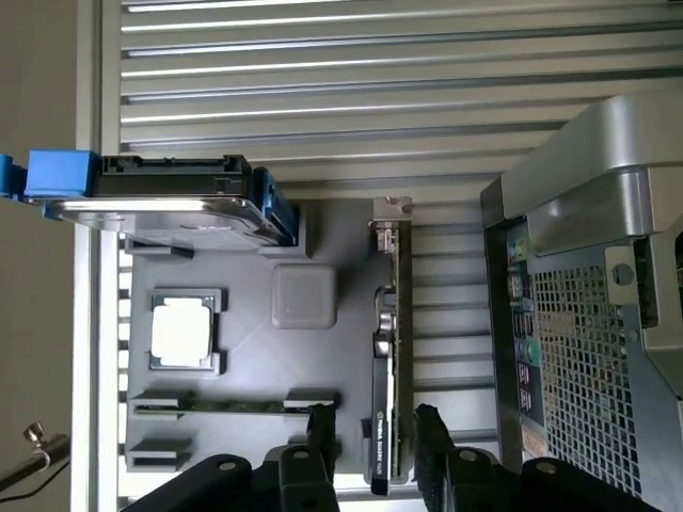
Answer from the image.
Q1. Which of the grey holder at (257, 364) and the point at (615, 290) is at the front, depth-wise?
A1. The point at (615, 290).

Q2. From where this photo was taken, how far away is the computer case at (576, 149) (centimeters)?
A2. 18.5cm.

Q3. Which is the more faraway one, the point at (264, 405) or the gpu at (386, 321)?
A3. The point at (264, 405).

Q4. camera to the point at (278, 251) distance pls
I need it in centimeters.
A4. 29.0cm.

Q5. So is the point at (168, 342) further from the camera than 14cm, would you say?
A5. Yep.

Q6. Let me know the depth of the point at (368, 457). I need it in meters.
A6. 0.267m.

